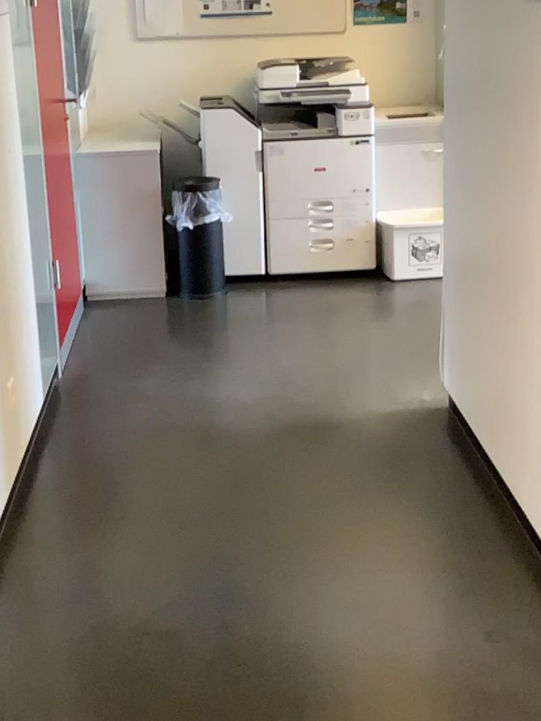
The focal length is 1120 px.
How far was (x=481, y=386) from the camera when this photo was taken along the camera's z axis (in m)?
3.58

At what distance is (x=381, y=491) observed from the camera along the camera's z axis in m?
3.56

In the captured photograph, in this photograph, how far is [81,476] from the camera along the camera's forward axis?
3.70 m

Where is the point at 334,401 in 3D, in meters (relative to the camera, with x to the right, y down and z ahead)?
(0.24, 0.15, 4.28)

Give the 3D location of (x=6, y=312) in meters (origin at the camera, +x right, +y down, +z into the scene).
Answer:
(-0.82, -0.15, 3.47)

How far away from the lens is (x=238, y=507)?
348cm

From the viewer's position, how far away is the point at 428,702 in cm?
256

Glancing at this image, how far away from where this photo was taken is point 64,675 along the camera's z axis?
268cm

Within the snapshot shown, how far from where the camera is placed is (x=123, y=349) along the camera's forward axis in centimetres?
493

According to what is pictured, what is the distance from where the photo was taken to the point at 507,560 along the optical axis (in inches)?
124

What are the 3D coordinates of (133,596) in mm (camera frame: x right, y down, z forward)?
(-361, 617, 3006)

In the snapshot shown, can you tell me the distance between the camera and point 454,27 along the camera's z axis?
10.5 feet
